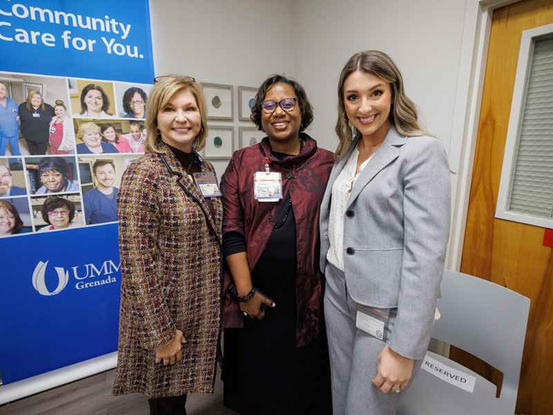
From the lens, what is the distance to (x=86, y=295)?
7.06ft

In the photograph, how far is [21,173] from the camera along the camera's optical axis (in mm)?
1838

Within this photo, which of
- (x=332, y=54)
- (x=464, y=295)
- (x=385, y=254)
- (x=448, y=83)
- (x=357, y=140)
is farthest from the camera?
(x=332, y=54)

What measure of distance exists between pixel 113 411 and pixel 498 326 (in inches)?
85.6

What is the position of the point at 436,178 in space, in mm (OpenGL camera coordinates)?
(472, 85, -917)

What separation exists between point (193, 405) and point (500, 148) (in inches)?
92.3

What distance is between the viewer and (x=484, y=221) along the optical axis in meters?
1.80

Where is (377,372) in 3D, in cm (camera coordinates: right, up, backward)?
(33, -53, -100)

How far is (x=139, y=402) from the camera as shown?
1989 mm

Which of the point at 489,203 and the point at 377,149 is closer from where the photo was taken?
the point at 377,149

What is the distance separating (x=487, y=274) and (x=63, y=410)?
8.84 feet

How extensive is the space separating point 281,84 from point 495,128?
1.20 m

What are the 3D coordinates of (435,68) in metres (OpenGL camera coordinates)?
(0.96, 0.84, -1.88)

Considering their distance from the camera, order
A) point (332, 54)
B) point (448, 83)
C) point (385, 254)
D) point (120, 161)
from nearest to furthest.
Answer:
point (385, 254) < point (448, 83) < point (120, 161) < point (332, 54)

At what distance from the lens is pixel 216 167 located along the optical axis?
2.85 metres

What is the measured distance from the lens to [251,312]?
143cm

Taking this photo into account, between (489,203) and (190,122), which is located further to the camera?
(489,203)

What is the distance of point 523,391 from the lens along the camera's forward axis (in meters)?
1.71

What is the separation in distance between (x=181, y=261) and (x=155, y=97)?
67 cm

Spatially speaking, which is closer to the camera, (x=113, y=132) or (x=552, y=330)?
(x=552, y=330)

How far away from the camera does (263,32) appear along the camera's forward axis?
113 inches

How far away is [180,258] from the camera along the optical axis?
1257mm

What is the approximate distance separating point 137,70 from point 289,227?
165 centimetres
